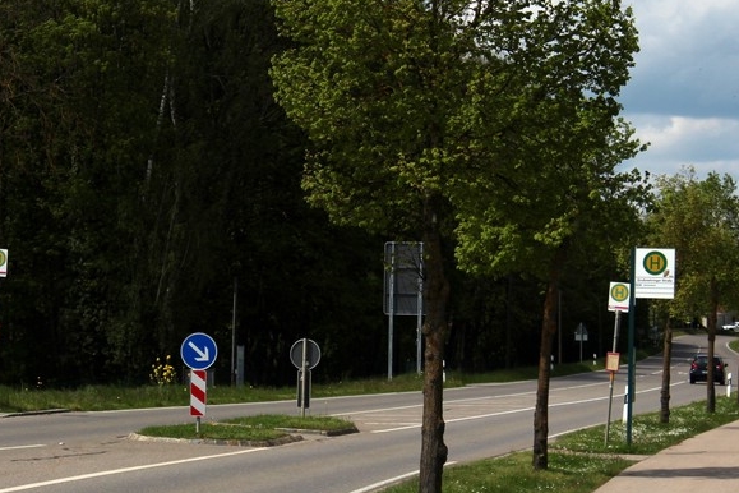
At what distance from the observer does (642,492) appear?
1840 centimetres

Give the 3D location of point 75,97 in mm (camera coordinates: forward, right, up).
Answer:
(42391, -8968, 4544)

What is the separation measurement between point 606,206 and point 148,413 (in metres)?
14.3

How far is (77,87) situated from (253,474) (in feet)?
83.3

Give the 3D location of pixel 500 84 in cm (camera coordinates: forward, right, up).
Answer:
(1311, 122, 151)

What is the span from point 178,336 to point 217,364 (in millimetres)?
10298

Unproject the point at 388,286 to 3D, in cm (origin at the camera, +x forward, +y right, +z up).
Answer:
(5515, 75, -158)

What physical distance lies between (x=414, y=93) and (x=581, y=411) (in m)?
33.4

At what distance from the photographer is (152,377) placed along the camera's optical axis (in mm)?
42991

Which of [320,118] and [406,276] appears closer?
[320,118]

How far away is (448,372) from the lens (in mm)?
70095

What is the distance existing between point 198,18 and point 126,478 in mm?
30574

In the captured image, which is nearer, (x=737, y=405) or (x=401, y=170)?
(x=401, y=170)

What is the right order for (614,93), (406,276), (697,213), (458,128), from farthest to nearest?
(406,276), (697,213), (614,93), (458,128)

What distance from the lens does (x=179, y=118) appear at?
157 ft

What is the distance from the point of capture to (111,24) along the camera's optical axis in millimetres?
42501

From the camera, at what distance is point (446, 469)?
20.9 m

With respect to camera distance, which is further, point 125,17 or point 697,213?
point 125,17

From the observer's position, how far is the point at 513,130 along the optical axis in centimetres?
1319

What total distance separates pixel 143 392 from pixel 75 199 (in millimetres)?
10544

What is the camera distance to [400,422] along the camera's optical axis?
3272 cm

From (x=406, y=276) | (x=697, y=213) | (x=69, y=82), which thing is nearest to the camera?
(x=697, y=213)

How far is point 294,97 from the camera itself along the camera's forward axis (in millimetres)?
13485
